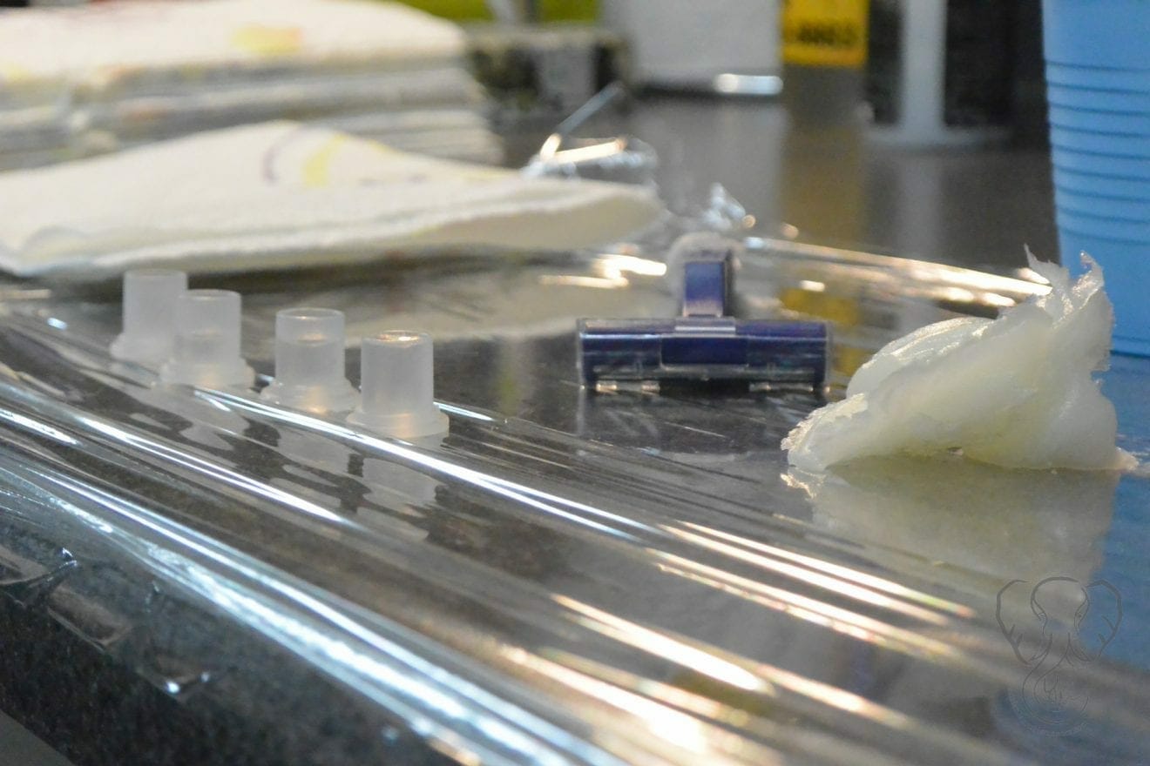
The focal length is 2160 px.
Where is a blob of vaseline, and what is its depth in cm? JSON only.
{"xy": [982, 388], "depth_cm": 29.7}
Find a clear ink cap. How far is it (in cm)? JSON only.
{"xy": [398, 386], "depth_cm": 32.3}
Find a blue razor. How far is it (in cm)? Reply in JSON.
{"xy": [704, 341], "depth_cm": 34.4}
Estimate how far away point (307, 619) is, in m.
0.259
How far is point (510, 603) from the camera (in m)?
0.261
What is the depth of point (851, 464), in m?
0.305
